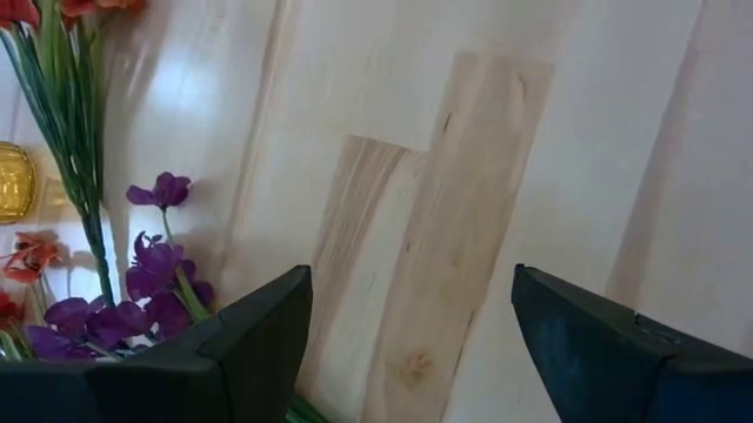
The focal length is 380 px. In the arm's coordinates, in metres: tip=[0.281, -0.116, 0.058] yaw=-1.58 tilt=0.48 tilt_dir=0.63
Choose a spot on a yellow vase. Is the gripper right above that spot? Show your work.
Yellow vase: at (17, 165)
Spot straight below the gripper: (447, 261)
Gap right in the picture ≈ -0.302 m
Gap up in the picture ≈ 0.060 m
Picture right, in the arm's axes = (cos(yaw), sin(yaw)) = (cos(-1.58), sin(-1.58)) = (-0.009, -1.000)
Picture up, in the arm's axes = (-sin(yaw), cos(yaw)) = (1.000, -0.009)
Move = gap right × picture right + gap up × picture up = -0.302 × (-0.009, -1.000) + 0.060 × (1.000, -0.009) = (0.063, 0.301) m
Target = tip + move = (0.281, -0.116) + (0.063, 0.301) = (0.344, 0.185) m
Length of the move = √(0.063² + 0.301²) = 0.308 m
Lined up (within 0.02 m)? 0.308 ≥ 0.02, so no
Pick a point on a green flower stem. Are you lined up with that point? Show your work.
Green flower stem: at (186, 288)
Spot straight below the gripper: (447, 261)
Gap right in the picture ≈ -0.136 m
Gap up in the picture ≈ -0.016 m
Picture right, in the arm's axes = (cos(yaw), sin(yaw)) = (cos(-1.58), sin(-1.58)) = (-0.009, -1.000)
Picture up, in the arm's axes = (-sin(yaw), cos(yaw)) = (1.000, -0.009)
Move = gap right × picture right + gap up × picture up = -0.136 × (-0.009, -1.000) + (-0.016) × (1.000, -0.009) = (-0.015, 0.136) m
Target = tip + move = (0.281, -0.116) + (-0.015, 0.136) = (0.266, 0.020) m
Length of the move = √((-0.015)² + 0.136²) = 0.137 m
Lined up (within 0.02 m)? 0.137 ≥ 0.02, so no
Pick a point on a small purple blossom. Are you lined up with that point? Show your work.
Small purple blossom: at (168, 194)
Spot straight below the gripper: (447, 261)
Gap right in the picture ≈ -0.153 m
Gap up in the picture ≈ 0.035 m
Picture right, in the arm's axes = (cos(yaw), sin(yaw)) = (cos(-1.58), sin(-1.58)) = (-0.009, -1.000)
Picture up, in the arm's axes = (-sin(yaw), cos(yaw)) = (1.000, -0.009)
Move = gap right × picture right + gap up × picture up = -0.153 × (-0.009, -1.000) + 0.035 × (1.000, -0.009) = (0.036, 0.153) m
Target = tip + move = (0.281, -0.116) + (0.036, 0.153) = (0.317, 0.037) m
Length of the move = √(0.036² + 0.153²) = 0.157 m
Lined up (within 0.02 m)? 0.157 ≥ 0.02, so no
